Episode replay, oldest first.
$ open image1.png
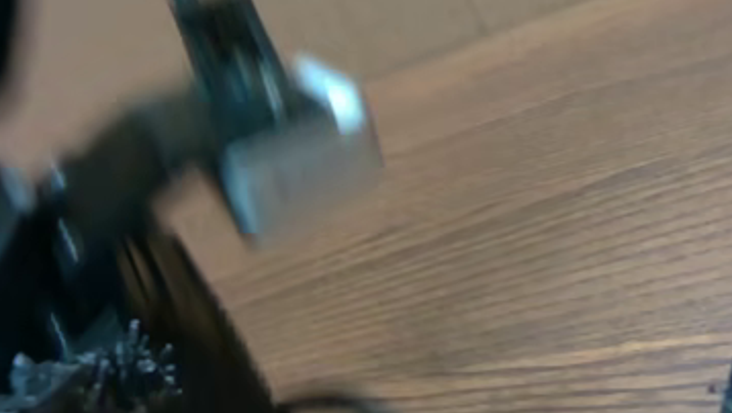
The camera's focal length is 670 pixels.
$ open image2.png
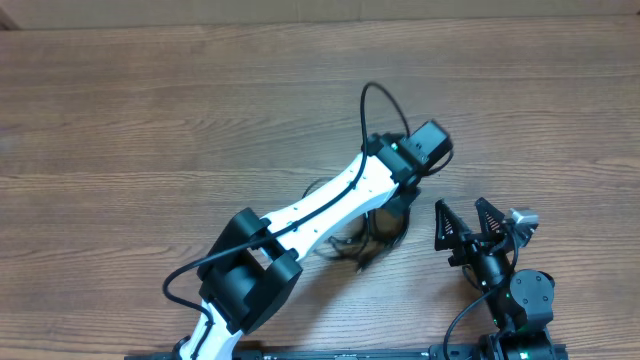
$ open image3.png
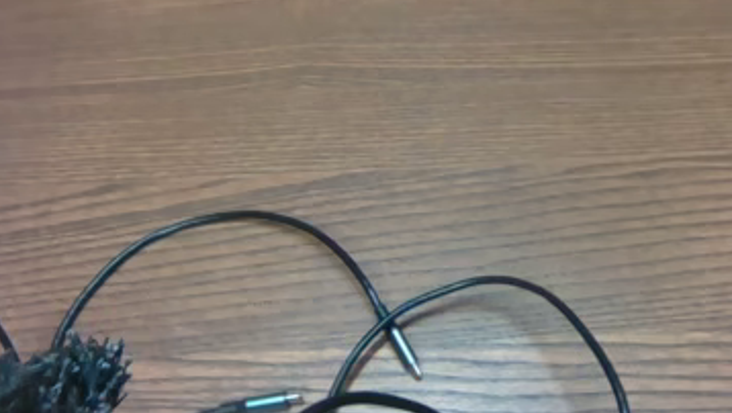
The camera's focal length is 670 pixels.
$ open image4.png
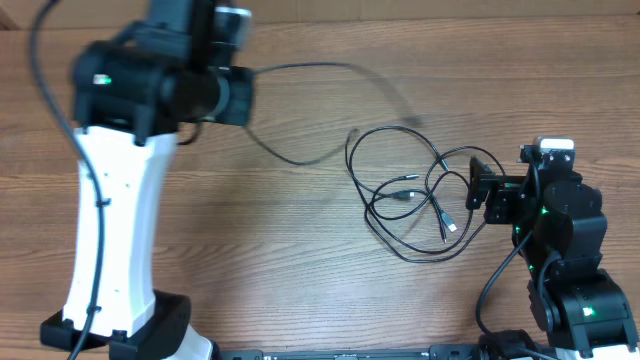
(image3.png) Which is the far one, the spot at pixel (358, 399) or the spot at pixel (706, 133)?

The spot at pixel (706, 133)

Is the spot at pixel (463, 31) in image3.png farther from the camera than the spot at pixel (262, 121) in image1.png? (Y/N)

Y

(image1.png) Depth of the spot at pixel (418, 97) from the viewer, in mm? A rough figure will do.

~578 millimetres

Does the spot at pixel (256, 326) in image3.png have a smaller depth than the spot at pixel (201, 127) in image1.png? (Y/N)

N

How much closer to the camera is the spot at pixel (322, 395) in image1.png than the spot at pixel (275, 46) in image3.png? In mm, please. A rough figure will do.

163 millimetres

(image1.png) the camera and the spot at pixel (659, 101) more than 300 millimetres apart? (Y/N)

Y

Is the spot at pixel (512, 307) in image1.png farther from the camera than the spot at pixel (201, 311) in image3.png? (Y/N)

N

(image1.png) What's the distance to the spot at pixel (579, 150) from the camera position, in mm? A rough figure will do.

~401 millimetres

